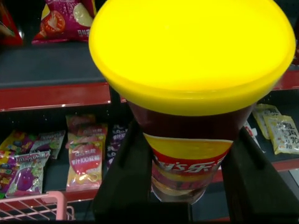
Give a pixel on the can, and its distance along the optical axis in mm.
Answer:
(189,163), 78 mm

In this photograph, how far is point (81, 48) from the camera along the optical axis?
0.48 m

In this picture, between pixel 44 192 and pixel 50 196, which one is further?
pixel 44 192

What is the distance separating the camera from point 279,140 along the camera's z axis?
2.429 feet

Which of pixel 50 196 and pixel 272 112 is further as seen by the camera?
pixel 272 112

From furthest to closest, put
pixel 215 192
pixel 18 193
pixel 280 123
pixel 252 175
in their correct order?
pixel 215 192, pixel 280 123, pixel 18 193, pixel 252 175

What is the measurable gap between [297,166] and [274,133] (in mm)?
152

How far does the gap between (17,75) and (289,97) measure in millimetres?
1023

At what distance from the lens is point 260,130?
2.639 ft

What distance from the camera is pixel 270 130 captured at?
775mm

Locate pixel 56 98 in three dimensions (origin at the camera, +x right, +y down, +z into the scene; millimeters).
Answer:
(-168, -24, 386)

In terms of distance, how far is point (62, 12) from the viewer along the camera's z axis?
46.5 cm

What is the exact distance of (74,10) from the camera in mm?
467

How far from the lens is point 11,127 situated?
0.84 meters

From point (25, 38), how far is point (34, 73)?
6.74 inches

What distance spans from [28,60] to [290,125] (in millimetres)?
929

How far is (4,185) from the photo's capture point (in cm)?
67.8

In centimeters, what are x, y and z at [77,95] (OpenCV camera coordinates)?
(-13.2, -3.0, 38.6)
